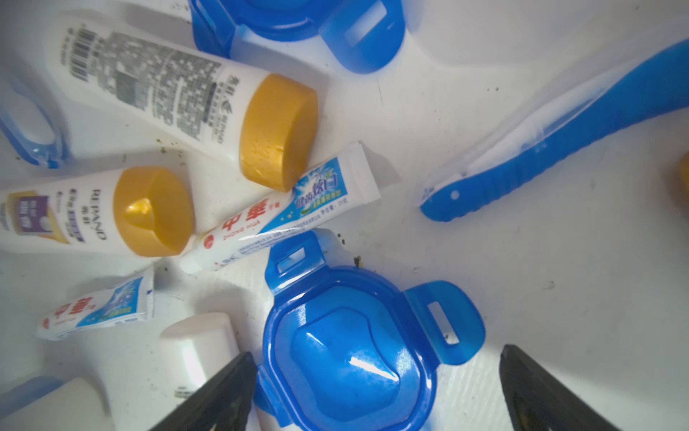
**Question:** What lateral offset do the fingertips have to make up to be aligned with the blue four-tab lid located at column 346, row 351?
**Answer:** Probably 0.008m left.

**Question:** Is 0.05m more than the distance from the fingertips to the blue toothbrush located at column 559, row 149? Answer yes or no.
**Answer:** no

**Question:** What distance along the pointing axis separates the jaws from the blue four-tab lid located at column 346, row 351?
**Answer:** Roughly 0.012m ahead of the tips.

